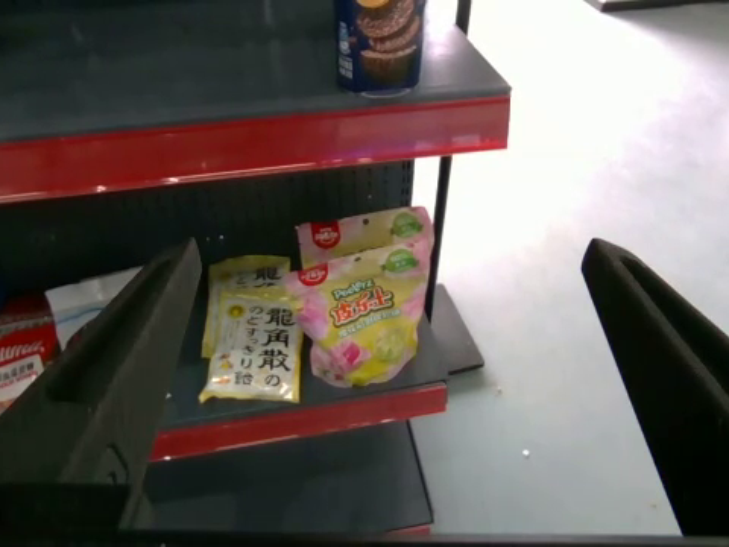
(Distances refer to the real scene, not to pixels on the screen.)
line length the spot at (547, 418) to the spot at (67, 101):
1.29 m
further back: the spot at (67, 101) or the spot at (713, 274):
The spot at (713, 274)
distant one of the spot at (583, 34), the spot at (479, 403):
The spot at (583, 34)
